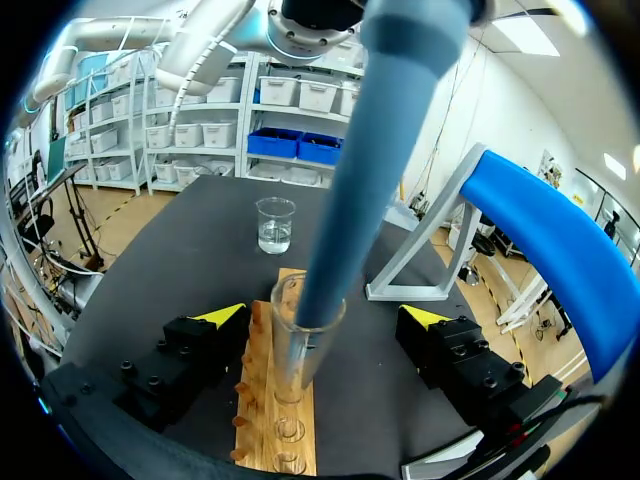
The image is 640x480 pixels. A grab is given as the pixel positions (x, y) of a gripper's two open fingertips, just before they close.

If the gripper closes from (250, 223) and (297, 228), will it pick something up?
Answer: Yes

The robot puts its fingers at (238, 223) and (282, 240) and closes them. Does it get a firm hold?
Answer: No

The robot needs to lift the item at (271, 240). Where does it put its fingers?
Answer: [[249, 219], [299, 222]]

